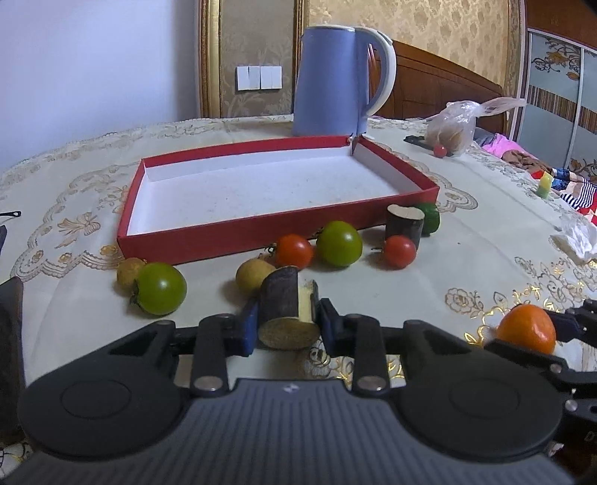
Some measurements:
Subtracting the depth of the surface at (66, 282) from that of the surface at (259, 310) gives -4.1 centimetres.
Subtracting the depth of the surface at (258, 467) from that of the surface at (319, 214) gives 19.0 centimetres.
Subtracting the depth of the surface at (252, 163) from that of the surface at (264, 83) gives 53.6 centimetres.
